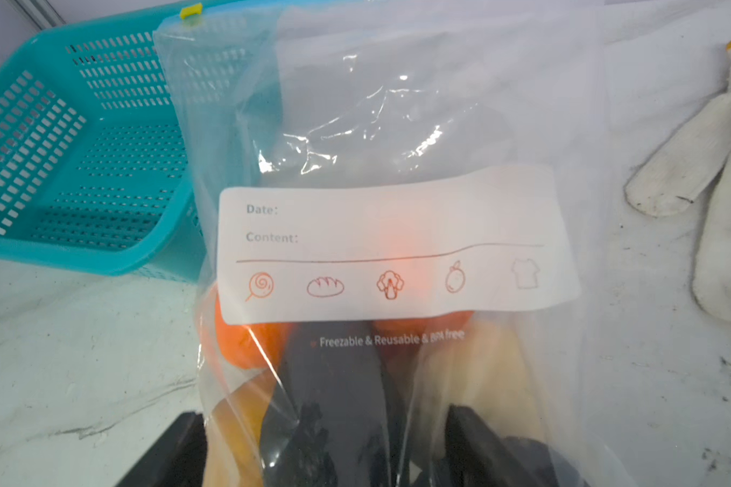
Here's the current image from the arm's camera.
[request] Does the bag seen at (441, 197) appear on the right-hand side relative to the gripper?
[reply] Yes.
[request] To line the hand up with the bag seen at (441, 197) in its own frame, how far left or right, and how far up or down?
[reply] Right by 5.0 cm; up by 2.9 cm.
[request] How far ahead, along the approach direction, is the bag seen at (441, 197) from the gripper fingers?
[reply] Around 7.3 cm.
